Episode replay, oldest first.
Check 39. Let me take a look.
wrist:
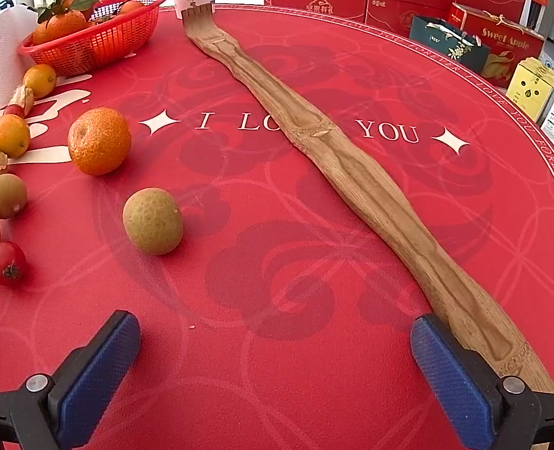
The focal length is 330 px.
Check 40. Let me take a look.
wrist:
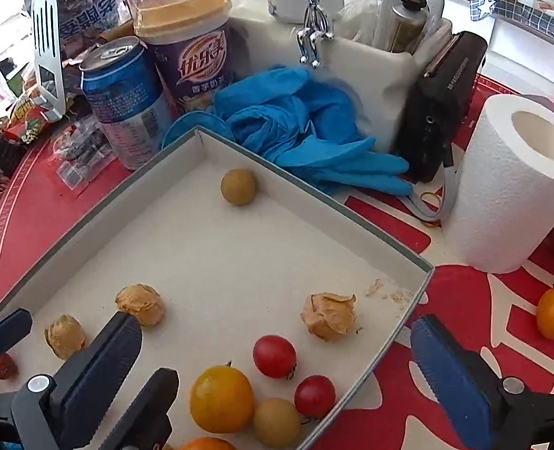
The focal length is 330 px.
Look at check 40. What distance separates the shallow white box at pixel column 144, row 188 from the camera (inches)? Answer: ~10 in.
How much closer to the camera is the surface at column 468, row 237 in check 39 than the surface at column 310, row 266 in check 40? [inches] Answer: 3 in.
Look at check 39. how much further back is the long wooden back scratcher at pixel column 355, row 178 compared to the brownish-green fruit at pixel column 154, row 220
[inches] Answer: ~1 in.
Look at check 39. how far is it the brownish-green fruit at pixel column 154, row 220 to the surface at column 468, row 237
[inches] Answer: ~6 in.
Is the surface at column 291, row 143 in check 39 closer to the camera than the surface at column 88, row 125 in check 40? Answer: Yes.
